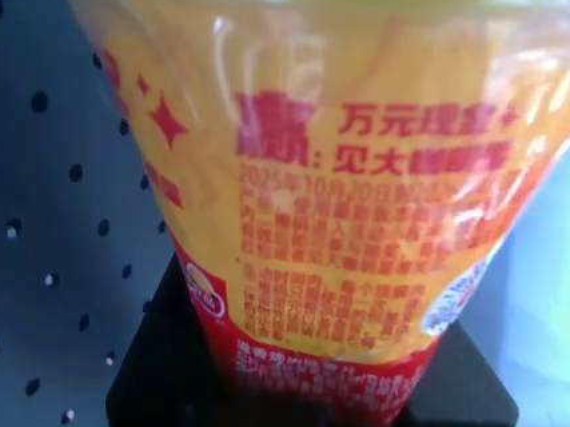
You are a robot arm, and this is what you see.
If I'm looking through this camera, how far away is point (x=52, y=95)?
0.114 m from the camera.
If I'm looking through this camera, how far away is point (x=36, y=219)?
0.118 m from the camera.
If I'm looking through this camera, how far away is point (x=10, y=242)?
0.111 m from the camera.
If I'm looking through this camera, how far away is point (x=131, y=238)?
0.160 m from the camera.
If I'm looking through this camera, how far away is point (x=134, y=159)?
0.152 m from the camera.
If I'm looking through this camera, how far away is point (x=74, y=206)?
0.130 m from the camera.
